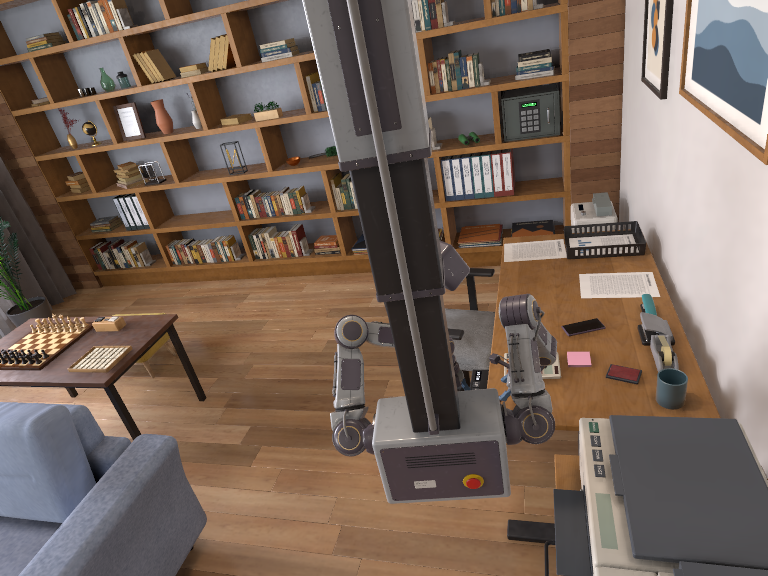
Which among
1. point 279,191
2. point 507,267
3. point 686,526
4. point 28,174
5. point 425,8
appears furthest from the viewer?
point 28,174

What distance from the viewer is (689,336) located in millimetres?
1955

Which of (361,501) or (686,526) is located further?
(361,501)

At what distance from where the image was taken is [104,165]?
15.641 ft

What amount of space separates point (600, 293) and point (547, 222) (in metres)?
2.009

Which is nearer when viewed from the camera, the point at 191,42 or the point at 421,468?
the point at 421,468

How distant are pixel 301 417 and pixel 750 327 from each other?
2.249 m

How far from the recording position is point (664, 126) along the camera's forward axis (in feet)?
7.240

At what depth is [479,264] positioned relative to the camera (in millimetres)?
4141

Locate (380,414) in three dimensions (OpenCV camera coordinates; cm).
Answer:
(-0.8, 30.4, 124.1)

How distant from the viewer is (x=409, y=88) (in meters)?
0.789

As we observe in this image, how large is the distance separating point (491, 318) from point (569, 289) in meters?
0.499

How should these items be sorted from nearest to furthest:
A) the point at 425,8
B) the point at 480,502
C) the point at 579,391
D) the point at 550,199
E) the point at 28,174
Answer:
1. the point at 579,391
2. the point at 480,502
3. the point at 425,8
4. the point at 550,199
5. the point at 28,174

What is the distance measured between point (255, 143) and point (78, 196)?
178.6 centimetres

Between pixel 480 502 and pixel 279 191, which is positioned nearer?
pixel 480 502

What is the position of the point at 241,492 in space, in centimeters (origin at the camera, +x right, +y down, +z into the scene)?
(-70.7, 101.5, 256.4)

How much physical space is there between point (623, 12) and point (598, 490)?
2967 mm

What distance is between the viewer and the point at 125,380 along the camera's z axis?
3.663 metres

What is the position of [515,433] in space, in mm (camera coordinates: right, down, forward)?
(306, 339, 1204)

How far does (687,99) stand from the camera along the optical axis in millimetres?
1757

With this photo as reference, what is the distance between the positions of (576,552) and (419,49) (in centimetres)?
314.6

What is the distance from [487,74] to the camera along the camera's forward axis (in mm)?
3687

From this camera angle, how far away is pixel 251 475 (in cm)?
265.0
